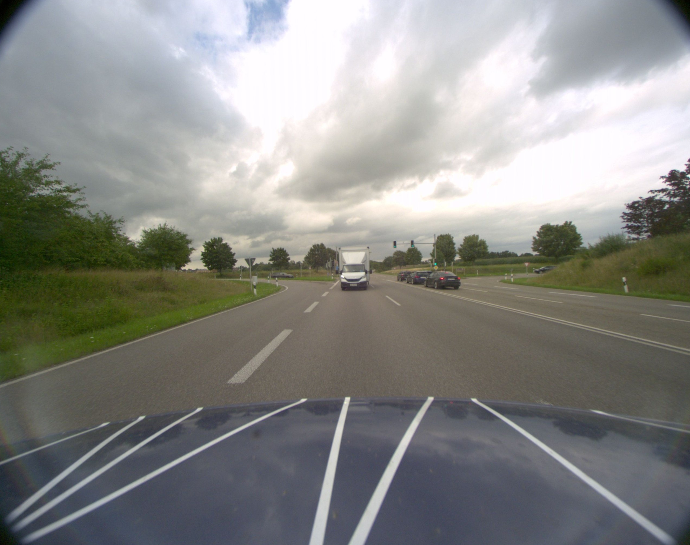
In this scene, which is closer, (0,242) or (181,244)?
(0,242)

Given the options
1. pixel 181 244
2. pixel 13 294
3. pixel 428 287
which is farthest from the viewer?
pixel 181 244

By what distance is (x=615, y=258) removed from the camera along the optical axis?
22.5 metres

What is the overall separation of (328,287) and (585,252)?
2861 centimetres

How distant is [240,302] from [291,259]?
60.0 meters

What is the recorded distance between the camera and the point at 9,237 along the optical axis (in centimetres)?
996

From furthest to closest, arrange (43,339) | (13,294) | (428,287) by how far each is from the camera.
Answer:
1. (428,287)
2. (13,294)
3. (43,339)

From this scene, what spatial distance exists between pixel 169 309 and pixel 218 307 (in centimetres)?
228

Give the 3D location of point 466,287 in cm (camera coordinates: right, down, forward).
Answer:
(1099, 135, 2214)

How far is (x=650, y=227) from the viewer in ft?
107

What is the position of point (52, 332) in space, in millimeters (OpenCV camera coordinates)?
(-9117, 1878, 7786)

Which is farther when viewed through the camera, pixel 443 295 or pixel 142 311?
pixel 443 295

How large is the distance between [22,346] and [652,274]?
31868mm

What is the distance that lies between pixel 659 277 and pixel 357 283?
799 inches

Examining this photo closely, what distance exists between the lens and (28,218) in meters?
11.4

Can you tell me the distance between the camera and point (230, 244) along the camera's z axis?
65990 millimetres

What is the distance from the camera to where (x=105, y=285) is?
12.5 m

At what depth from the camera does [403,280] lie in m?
33.7

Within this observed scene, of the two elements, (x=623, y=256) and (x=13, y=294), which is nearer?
(x=13, y=294)

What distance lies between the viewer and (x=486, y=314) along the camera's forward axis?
873cm

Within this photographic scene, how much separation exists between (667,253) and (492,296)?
643 inches

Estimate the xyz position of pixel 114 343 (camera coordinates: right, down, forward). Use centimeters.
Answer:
(-590, 182, 637)

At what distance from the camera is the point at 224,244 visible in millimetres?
66206
